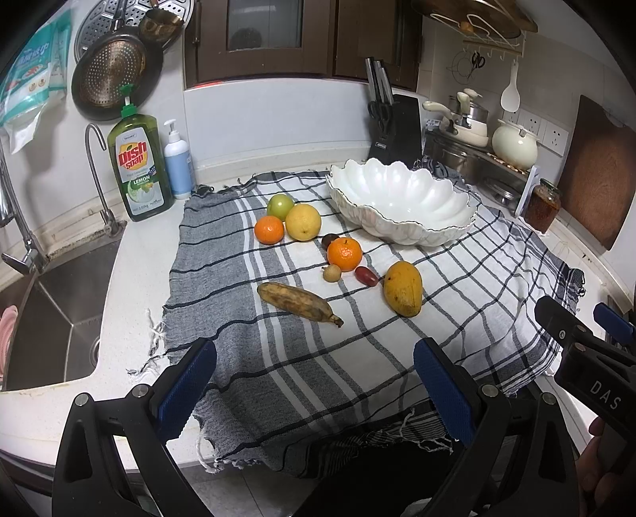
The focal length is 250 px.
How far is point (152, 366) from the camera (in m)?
0.21
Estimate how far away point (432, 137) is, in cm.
66.2
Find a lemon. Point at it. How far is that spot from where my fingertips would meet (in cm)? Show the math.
Where the fingertips would meet: pixel (314, 334), depth ≈ 13.1 cm
Lemon: pixel (303, 221), depth ≈ 34.8 cm
Ahead = object depth - fingertip depth = 34.8 - 13.1 = 21.7 cm
Right of the fingertips ≈ -1.7 cm
Down from the fingertips ≈ -10.5 cm
Total distance = √(ahead² + right² + down²) = √(21.7² + (-1.7)² + (-10.5)²) = 24.2 cm
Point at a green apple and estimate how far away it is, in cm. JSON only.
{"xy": [281, 203], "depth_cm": 38.9}
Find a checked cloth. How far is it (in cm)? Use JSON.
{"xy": [297, 392], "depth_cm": 20.9}
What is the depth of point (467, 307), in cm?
28.7
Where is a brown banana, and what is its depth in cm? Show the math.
Position in the image: (297, 300)
Edges: (296, 315), (305, 290)
Apparent size = √((305 - 296)² + (315 - 290)²) = 27 px
Actual size ≈ 2.9 cm
Distance from the camera = focal length · actual size / apparent size = 250 · 2.9 / 27 = 26.9 cm
